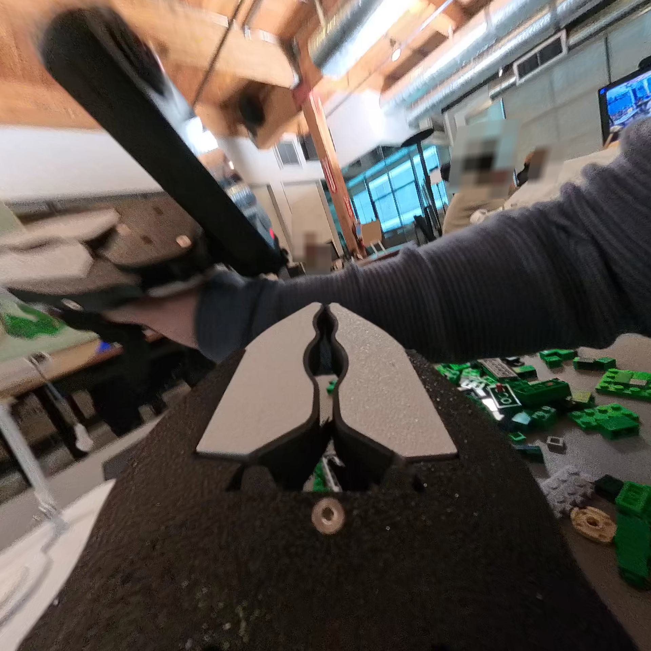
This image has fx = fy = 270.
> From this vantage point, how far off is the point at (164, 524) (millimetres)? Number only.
51
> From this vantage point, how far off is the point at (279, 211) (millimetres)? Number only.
4690
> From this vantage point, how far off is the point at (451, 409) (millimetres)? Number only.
75
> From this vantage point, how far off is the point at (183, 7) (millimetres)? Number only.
2482
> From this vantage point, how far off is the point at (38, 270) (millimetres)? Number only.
144
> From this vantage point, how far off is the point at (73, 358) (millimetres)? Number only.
280
